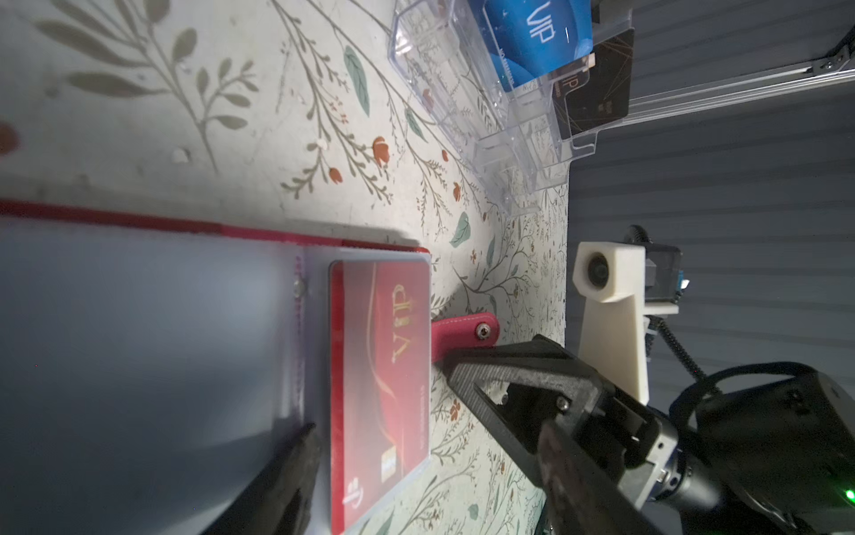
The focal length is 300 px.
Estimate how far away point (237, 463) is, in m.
0.077
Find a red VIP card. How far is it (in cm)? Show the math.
Position in the image: (378, 292)
Edges: (380, 261), (381, 498)
Apparent size = √((381 - 380)² + (498 - 261)²) = 237 px
Actual size ≈ 8.4 cm
Distance from the camera = focal length × actual size / apparent size = 300 × 8.4 / 237 = 10.6 cm
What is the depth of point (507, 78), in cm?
19.4
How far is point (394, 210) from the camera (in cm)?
14.3
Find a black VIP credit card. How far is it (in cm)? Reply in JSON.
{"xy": [592, 104], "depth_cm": 23.8}
